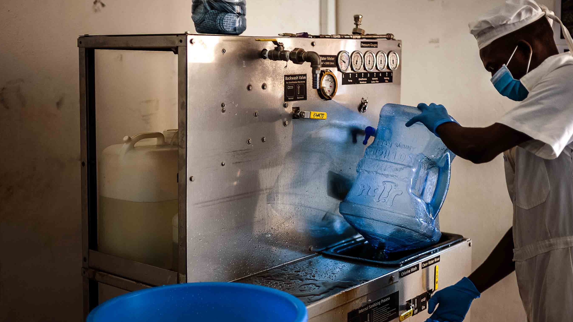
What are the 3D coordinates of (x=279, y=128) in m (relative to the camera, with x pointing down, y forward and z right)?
(-0.09, 1.56, -0.02)

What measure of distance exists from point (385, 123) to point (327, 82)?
10.9 inches

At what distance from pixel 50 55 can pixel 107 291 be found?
0.77m

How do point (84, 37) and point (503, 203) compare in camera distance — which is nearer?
point (84, 37)

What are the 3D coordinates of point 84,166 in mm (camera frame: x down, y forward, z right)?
(16, 1533, -545)

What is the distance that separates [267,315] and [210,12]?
774 millimetres

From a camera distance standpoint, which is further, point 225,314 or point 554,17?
point 554,17

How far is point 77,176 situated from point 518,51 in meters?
1.43

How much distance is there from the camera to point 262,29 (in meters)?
2.50

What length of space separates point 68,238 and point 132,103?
51cm

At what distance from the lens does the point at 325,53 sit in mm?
1666

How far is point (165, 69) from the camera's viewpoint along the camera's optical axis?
2.12 meters

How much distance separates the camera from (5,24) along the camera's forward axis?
1708 mm

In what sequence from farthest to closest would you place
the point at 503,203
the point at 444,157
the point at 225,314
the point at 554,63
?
the point at 503,203 > the point at 444,157 > the point at 554,63 > the point at 225,314

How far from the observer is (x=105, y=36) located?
4.79 ft

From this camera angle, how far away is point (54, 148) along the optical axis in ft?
6.08

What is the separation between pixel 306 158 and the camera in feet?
5.46

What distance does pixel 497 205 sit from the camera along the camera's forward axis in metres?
2.60

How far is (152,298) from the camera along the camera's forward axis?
3.45 feet

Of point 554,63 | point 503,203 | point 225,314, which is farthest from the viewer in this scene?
point 503,203

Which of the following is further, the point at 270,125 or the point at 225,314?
the point at 270,125

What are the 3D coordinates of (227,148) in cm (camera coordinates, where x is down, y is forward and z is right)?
(-3, 141, -15)

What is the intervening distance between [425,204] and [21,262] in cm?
128
